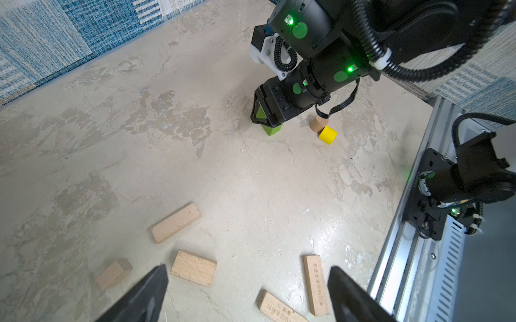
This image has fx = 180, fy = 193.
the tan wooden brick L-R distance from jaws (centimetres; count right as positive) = -8
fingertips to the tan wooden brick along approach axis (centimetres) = 10
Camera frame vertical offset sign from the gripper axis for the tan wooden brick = down
